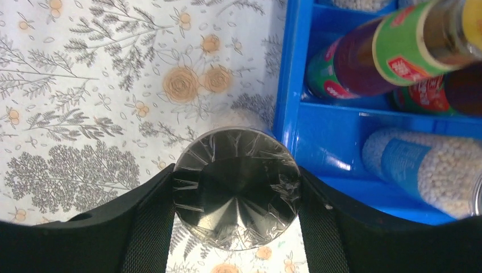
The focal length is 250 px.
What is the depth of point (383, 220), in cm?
6.9
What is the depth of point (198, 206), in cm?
12.5
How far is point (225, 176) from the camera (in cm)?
12.3
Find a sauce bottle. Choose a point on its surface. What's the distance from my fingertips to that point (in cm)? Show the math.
Where the fingertips would meet: at (238, 170), depth ≈ 14.9 cm
Sauce bottle: at (417, 44), depth ≈ 11.4 cm
Ahead = object depth - fingertip depth = 11.4 - 14.9 = -3.5 cm
Right of the fingertips ≈ 8.5 cm
Down from the fingertips ≈ -6.3 cm
Distance = sqrt(ahead^2 + right^2 + down^2) = sqrt((-3.5)^2 + 8.5^2 + (-6.3)^2) = 11.1 cm
